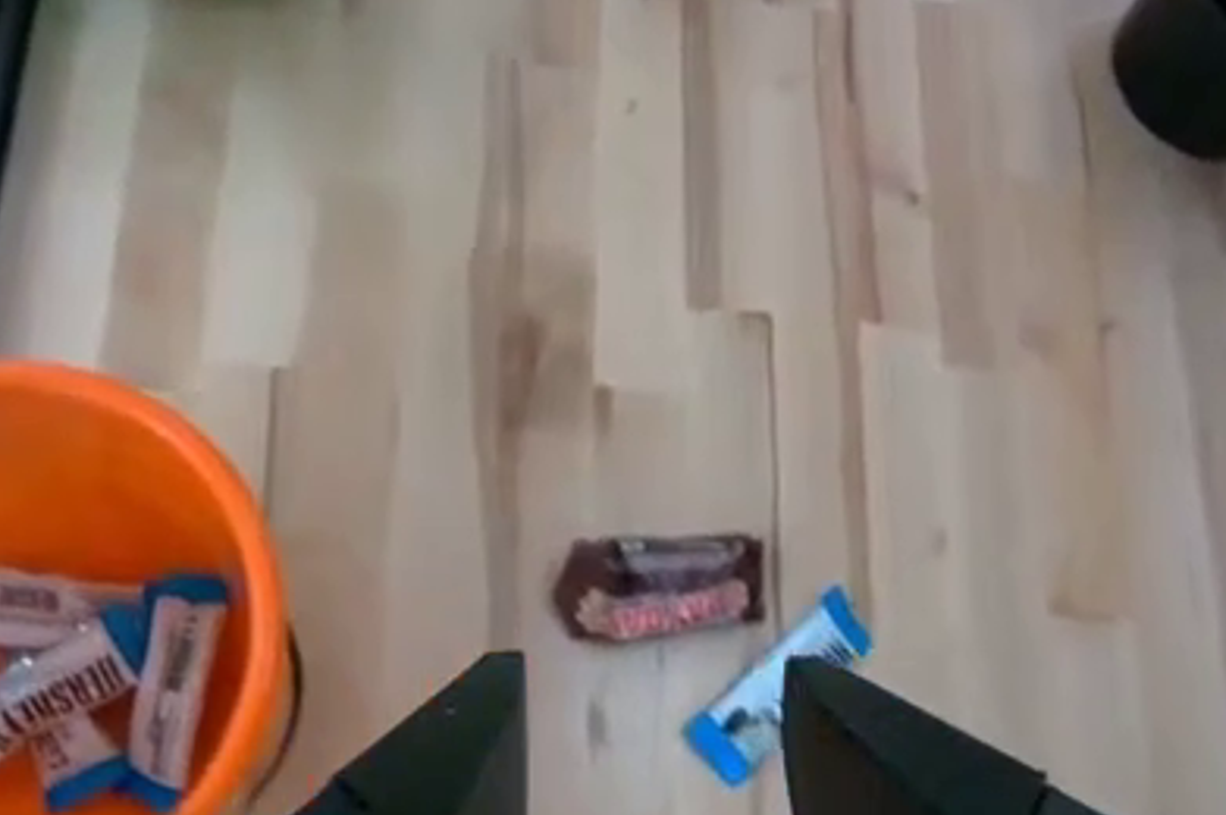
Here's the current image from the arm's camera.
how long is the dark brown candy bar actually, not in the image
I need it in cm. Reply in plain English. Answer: The span of the dark brown candy bar along its longest direction is 8.9 cm.
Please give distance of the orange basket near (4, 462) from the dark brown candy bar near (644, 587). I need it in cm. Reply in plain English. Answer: The straight-line distance between the orange basket near (4, 462) and the dark brown candy bar near (644, 587) is 24.5 cm.
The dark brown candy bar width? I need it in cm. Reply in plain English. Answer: For the dark brown candy bar, the width is 4.2 cm.
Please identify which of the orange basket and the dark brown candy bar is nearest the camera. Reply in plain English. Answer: Between the dark brown candy bar and the orange basket, the nearer to the camera turns out to be the orange basket.
